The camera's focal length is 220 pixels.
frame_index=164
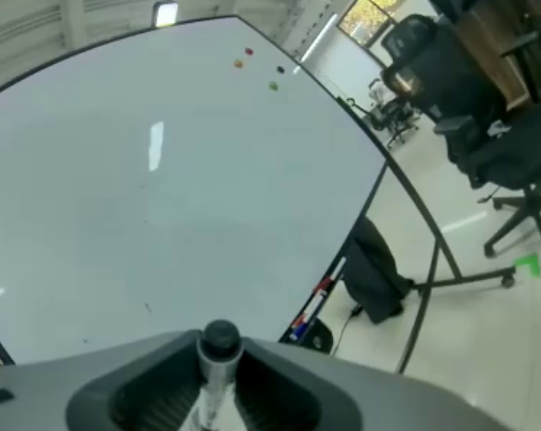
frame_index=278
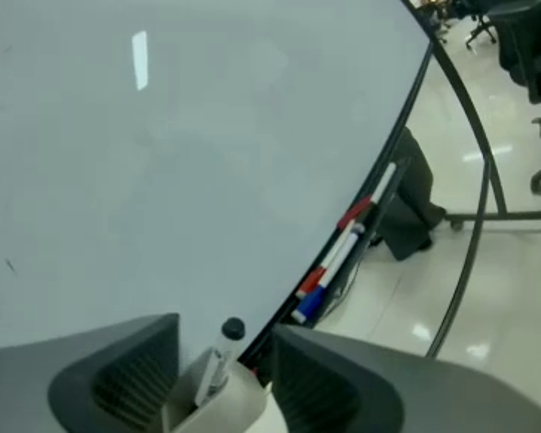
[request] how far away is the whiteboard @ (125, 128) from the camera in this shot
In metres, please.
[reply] Approx. 0.165 metres
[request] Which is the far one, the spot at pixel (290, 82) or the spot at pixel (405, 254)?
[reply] The spot at pixel (405, 254)
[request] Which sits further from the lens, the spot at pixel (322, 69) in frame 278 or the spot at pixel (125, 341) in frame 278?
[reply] The spot at pixel (322, 69) in frame 278
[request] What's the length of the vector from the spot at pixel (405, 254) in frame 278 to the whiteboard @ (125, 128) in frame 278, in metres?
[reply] Approx. 1.307 metres
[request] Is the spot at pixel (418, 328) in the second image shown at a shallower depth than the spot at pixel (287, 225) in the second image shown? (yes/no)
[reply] No
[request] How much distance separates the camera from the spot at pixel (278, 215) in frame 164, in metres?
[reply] Approx. 0.505 metres
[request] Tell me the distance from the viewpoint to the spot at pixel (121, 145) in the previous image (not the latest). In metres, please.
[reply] Approx. 0.371 metres
